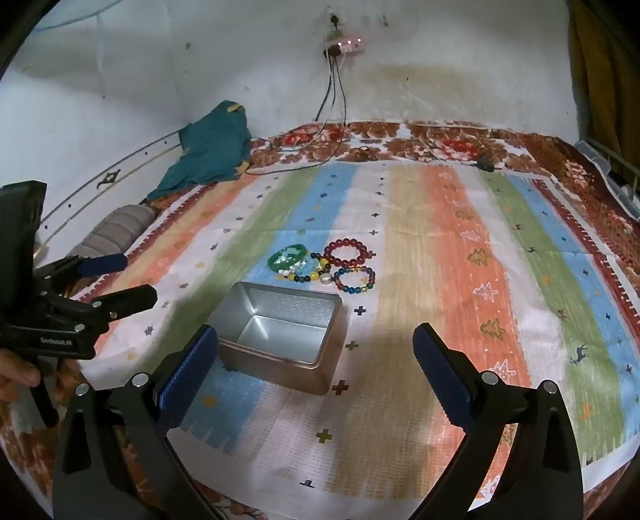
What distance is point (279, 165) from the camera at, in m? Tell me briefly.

Around 0.883 m.

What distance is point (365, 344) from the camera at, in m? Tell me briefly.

Around 0.282 m.

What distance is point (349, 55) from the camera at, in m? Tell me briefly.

Around 0.758 m.

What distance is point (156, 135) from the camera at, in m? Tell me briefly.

Around 0.970 m.

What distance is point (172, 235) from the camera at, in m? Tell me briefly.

Around 0.601 m.

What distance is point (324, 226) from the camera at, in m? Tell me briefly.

Around 0.500 m.

